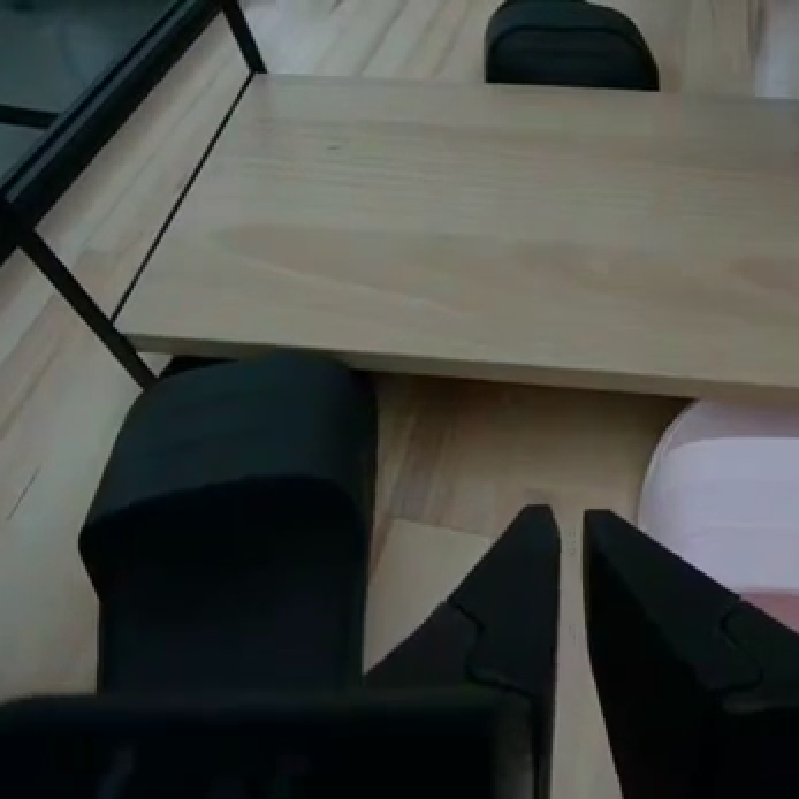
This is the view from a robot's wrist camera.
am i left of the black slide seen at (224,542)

no

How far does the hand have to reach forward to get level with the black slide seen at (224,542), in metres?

0.127 m

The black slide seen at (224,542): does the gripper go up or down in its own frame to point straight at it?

down

